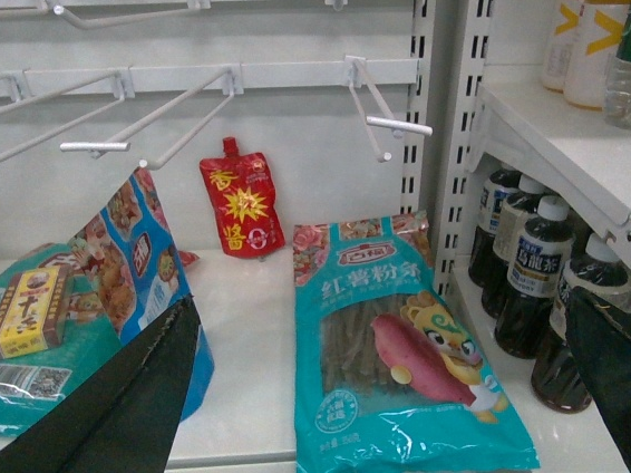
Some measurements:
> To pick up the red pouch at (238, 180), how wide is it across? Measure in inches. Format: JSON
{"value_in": 3.5}
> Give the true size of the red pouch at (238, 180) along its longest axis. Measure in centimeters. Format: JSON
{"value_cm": 17.8}
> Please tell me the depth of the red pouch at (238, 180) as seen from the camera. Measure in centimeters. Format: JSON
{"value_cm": 63.0}
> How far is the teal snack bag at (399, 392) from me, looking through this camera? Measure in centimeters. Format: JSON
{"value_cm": 40.8}
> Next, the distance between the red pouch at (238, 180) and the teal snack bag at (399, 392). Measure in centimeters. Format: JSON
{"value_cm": 36.4}
